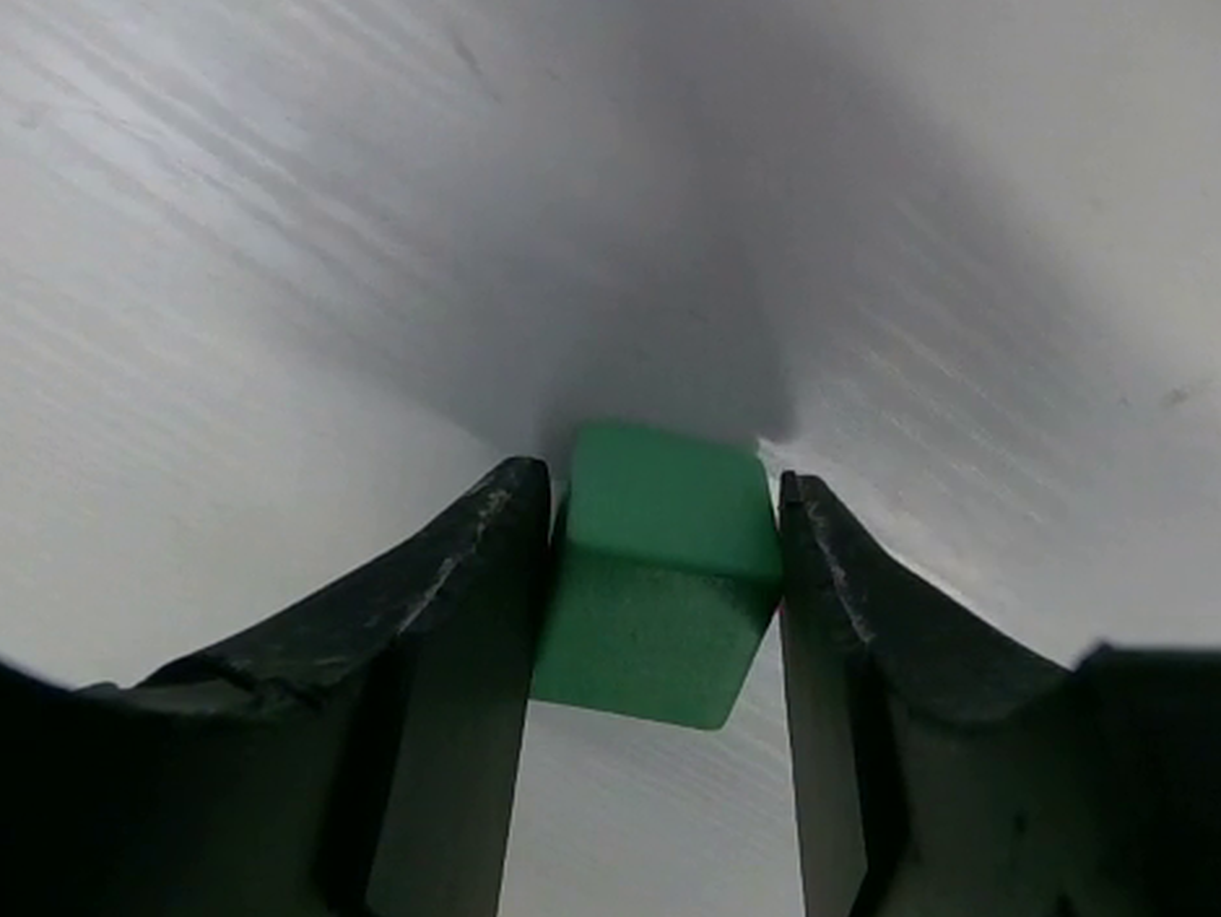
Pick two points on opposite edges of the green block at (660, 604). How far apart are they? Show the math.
Actual span ≈ 4.0 cm
Endpoints: (641, 715), (691, 439)
Span in the image = √((691 - 641)² + (715 - 439)²) = 280 px
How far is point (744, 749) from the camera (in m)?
0.190
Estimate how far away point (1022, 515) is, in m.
0.169
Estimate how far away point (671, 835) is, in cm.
20.0
